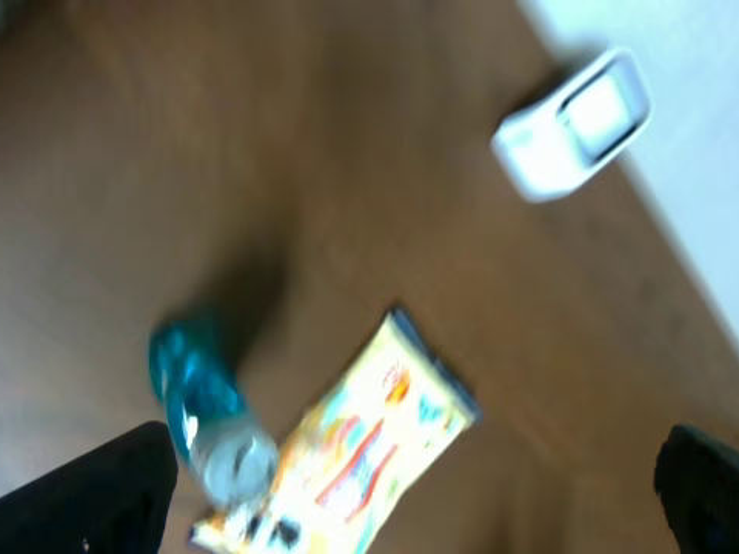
From where this photo was taken, how far away is the spot at (108, 320)? Tell me briefly.
Somewhere near 13.7 inches.

For this image, is the small blue bottle at (202, 408) less than 20 inches away from the camera?
yes

Taking 40 inches as the threshold, is the yellow snack packet at (356, 447) beyond it from the camera?
no

Distance of the spot at (6, 367) from the lens? Tell me briefly.
The spot at (6, 367) sits about 12.8 inches away.

in the picture how much farther away the spot at (639, 117) is than the spot at (59, 310)
Tell me briefly.
It's 5.1 inches deeper.

Please tell me the depth of the spot at (60, 337) as seen from the camera. Tell me briefly.
13.3 inches from the camera.

Find the depth of the spot at (45, 373). Tell me briefly.
13.1 inches or so.

